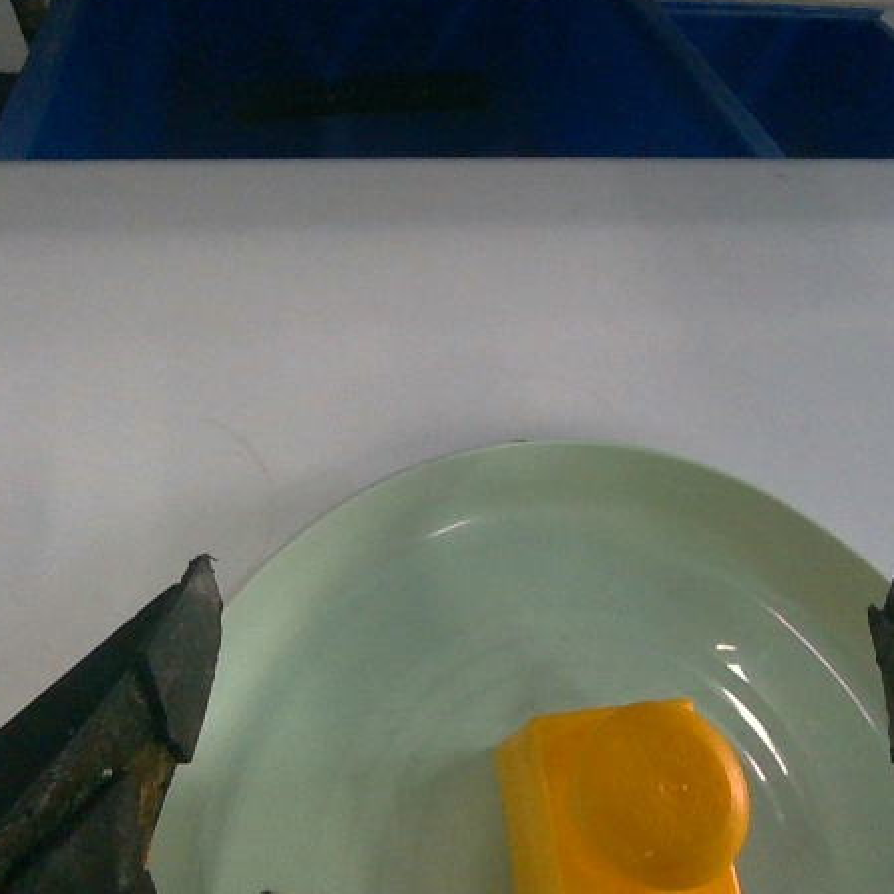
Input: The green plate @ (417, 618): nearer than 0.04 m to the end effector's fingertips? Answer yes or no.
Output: No
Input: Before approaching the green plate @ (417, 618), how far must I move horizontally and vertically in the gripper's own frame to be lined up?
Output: Left by 0.020 m, down by 0.056 m
